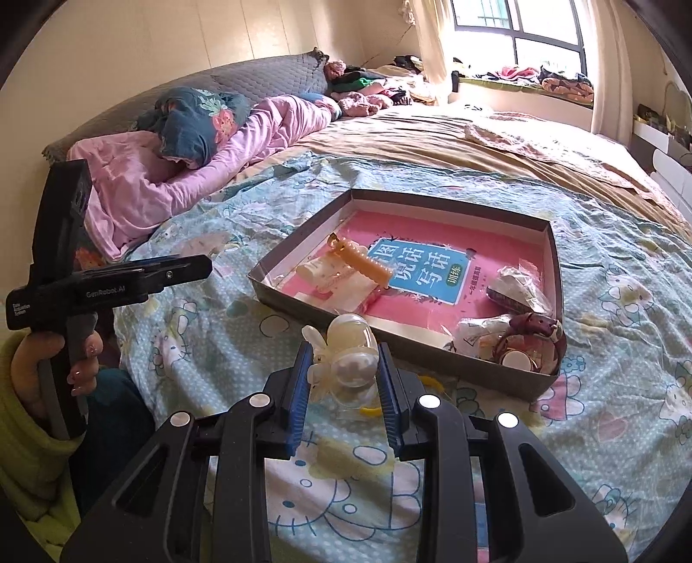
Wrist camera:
### What distance separates the point at (300, 84) from the camera? Give it in cm.
156.9 cm

### The orange hair clip at (363, 262) or the dark red strap at (540, 328): which one is nearer the camera?
the dark red strap

### Estimate the camera's range to the pearly white hair clip at (348, 359). Give it in cm.
11.3 cm

### Of the two, the point at (241, 393) and the point at (555, 211), which one is farther back?
the point at (555, 211)

### What's the range from the camera to the point at (428, 297)? Give it in cm.
25.6 cm

### i need the depth for the point at (347, 475)
Give it in cm.
14.4 cm

### Can you estimate how far the orange hair clip at (363, 262) is from the point at (300, 84)? Give it in cm.
201.8 cm

